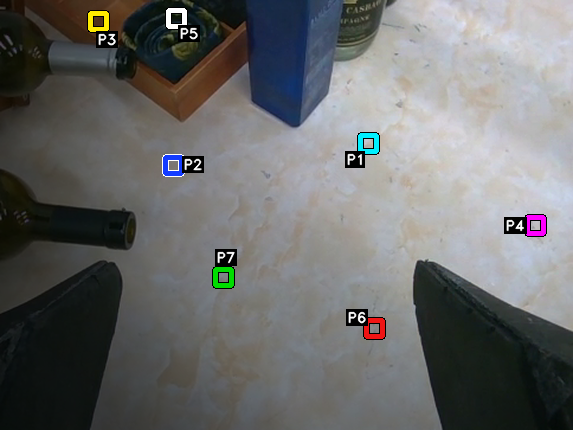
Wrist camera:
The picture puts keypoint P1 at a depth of 498 mm.
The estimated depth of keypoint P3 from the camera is 547 mm.
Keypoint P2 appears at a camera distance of 485 mm.
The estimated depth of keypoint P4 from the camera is 467 mm.
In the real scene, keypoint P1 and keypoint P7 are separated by 190 mm, point to point.
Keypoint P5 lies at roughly 500 mm from the camera.
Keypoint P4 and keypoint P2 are 337 mm apart.
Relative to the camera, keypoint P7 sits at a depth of 443 mm.
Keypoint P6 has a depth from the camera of 428 mm.
